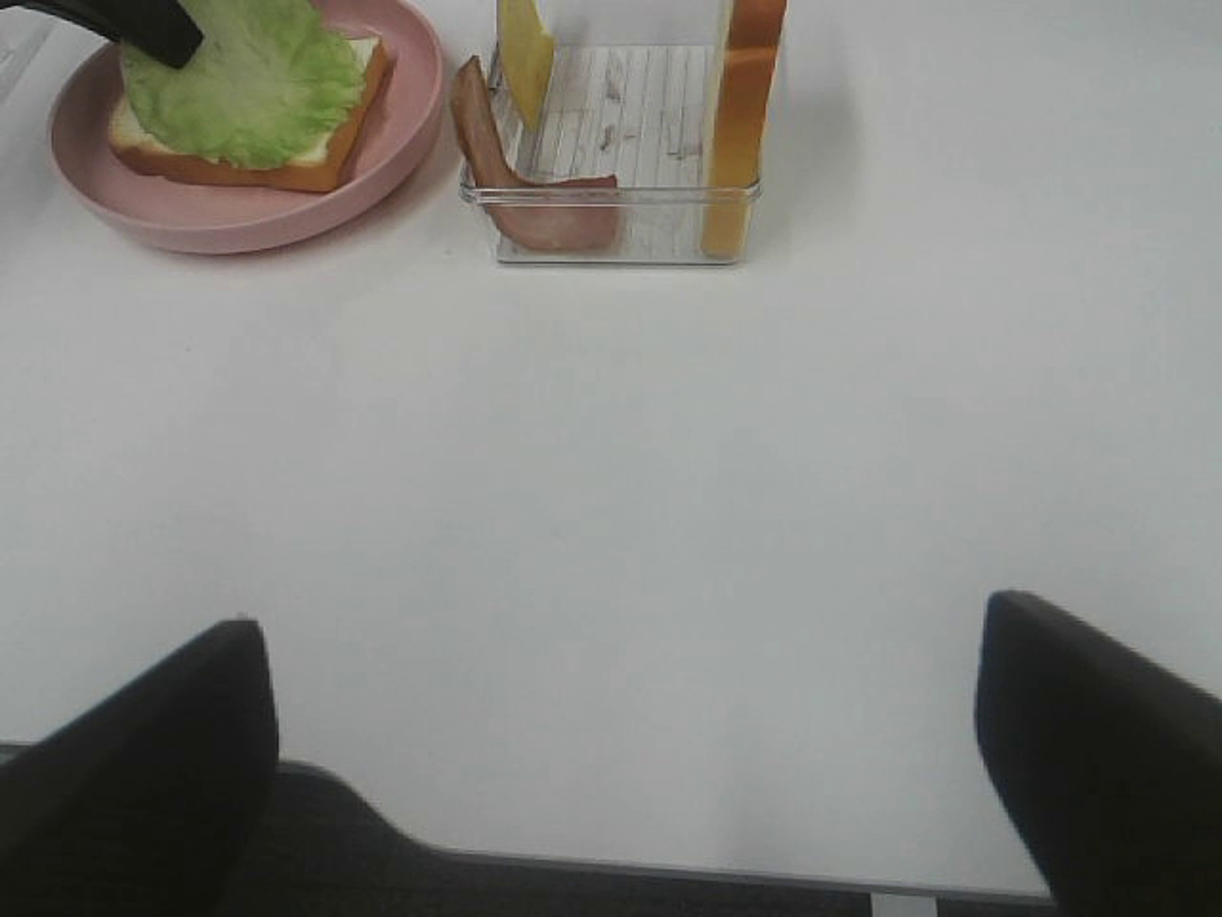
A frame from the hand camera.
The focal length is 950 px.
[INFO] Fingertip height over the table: 21.0 cm.
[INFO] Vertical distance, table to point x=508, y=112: 2.4 cm.
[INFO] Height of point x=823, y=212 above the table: 0.0 cm.
